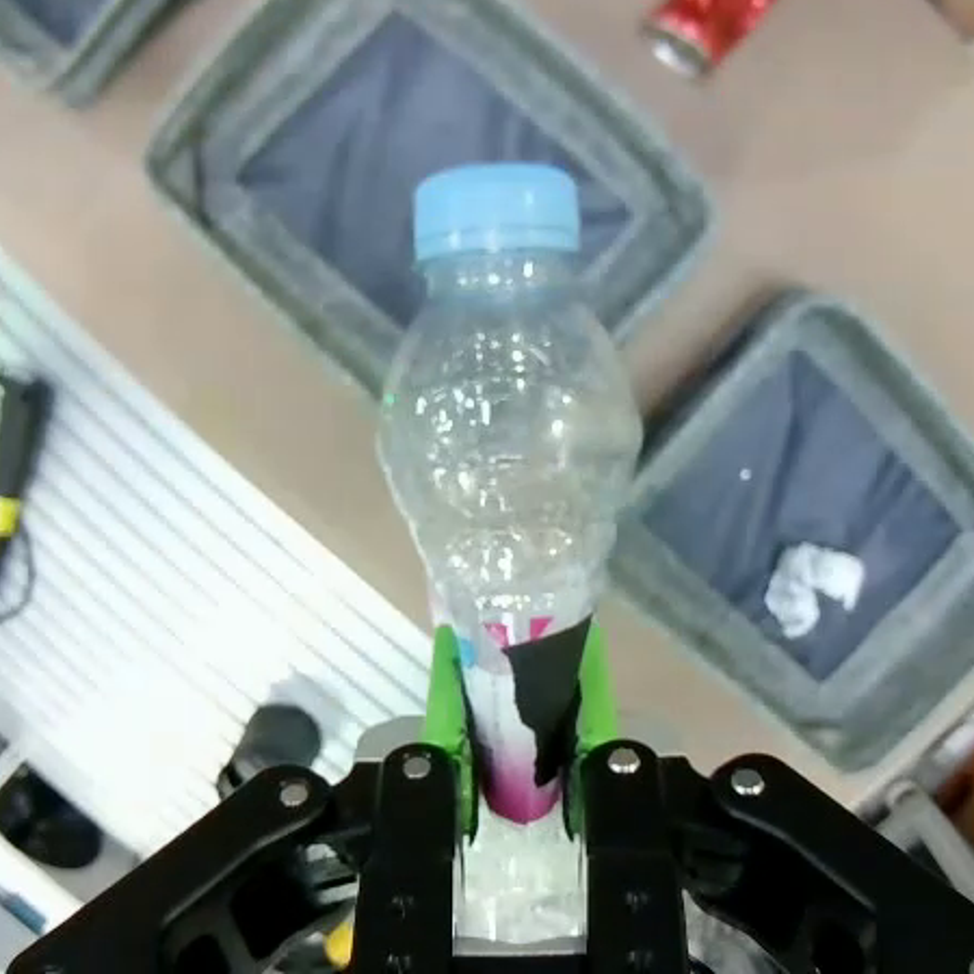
<question>How long is the blue cap in reality, in inches?</question>
<answer>about 1.2 inches</answer>
<question>Where along the depth axis is the bottle at (511, 431), counting from the camera, in inches?</question>
<answer>about 5.1 inches</answer>
<question>How far apart, point to point, are the bottle at (511, 431) and the blue cap at (501, 206), in inches?</question>
<answer>about 1.6 inches</answer>
